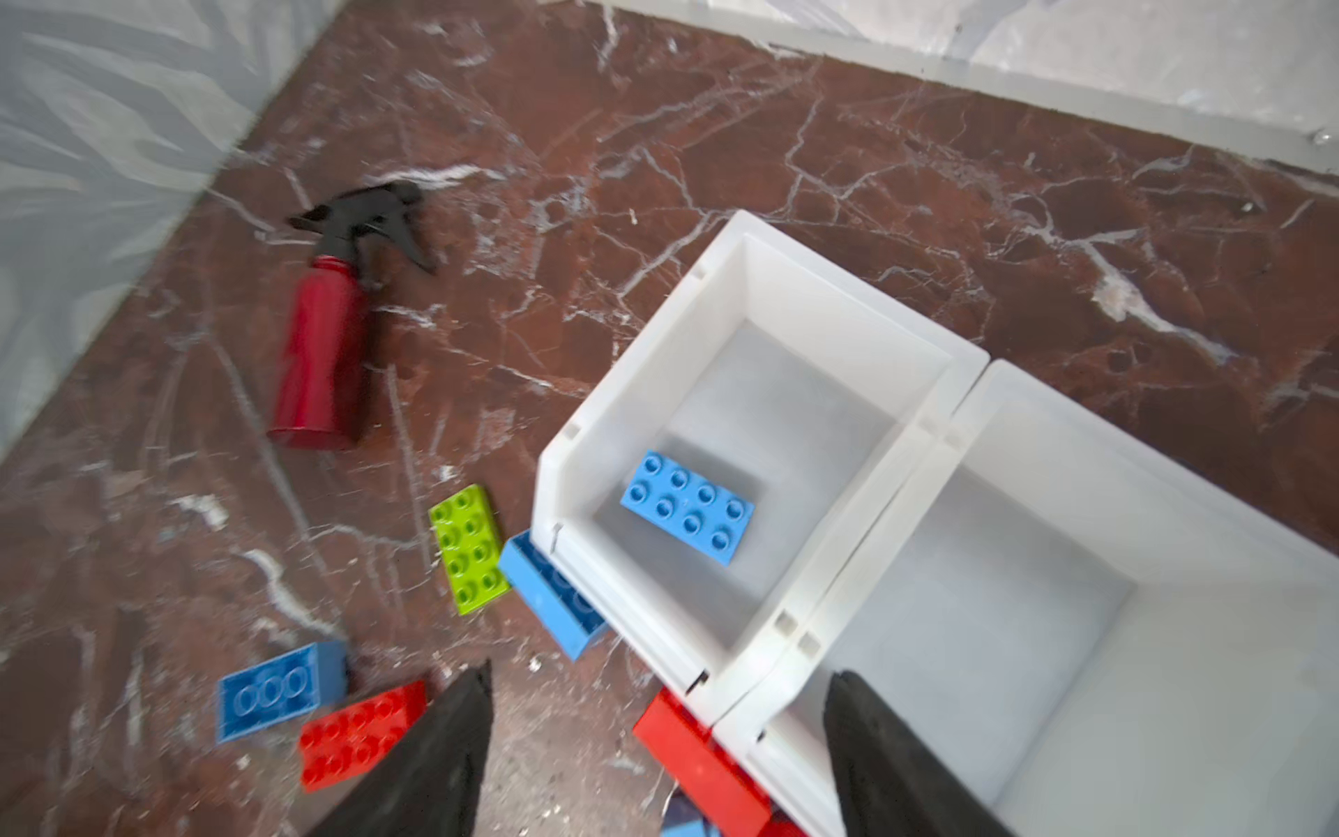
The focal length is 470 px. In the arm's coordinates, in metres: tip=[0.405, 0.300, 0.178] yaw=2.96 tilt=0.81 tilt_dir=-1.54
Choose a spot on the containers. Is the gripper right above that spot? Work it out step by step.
Containers: pixel (856, 287)
Going straight down, the gripper lands at: (714, 627)
Offset right in the picture ≈ 0.073 m
Offset up in the picture ≈ 0.129 m
Picture right, in the arm's axes = (cos(yaw), sin(yaw)) = (cos(2.96), sin(2.96)) = (-0.984, 0.181)
Picture up, in the arm's axes = (-sin(yaw), cos(yaw)) = (-0.181, -0.984)
Move = offset right · picture right + offset up · picture up = 0.073 · (-0.984, 0.181) + 0.129 · (-0.181, -0.984) = (-0.095, -0.114) m
Target = tip + move = (0.405, 0.300) + (-0.095, -0.114) = (0.310, 0.186) m
Distance to move = √((-0.095)² + (-0.114)²) = 0.148 m
Lined up (within 0.02 m)? 0.148 ≥ 0.02, so no
